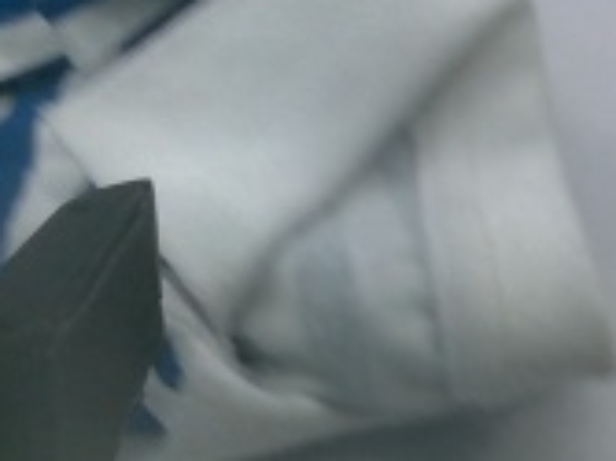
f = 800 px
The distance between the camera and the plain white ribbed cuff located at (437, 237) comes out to 5 inches.
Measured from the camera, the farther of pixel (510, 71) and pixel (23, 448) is pixel (510, 71).
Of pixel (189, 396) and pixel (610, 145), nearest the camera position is pixel (189, 396).
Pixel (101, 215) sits 3 inches from the camera.
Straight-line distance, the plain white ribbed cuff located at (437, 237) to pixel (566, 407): 2 inches.
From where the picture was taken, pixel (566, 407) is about 6 inches away.
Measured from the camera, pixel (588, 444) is 6 inches away.
